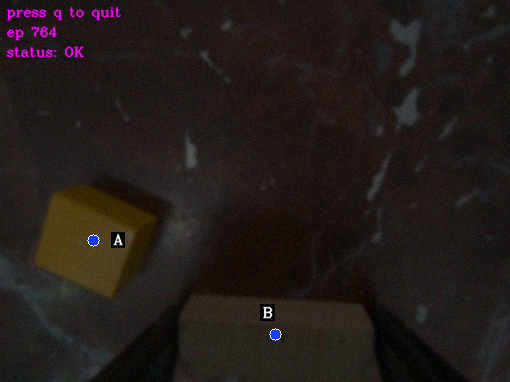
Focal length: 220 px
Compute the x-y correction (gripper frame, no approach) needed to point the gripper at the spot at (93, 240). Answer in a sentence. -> In the plane perpendicular to the gripper's axis, the tool must move to align with the spot at (93, 240) by 6.3 cm to the left and 3.9 cm up.
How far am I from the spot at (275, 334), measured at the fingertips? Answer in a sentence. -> The distance from the fingertips to the spot at (275, 334) is 1.3 cm.
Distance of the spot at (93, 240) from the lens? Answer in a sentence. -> Looking through the camera, the spot at (93, 240) is about 7.6 cm away.
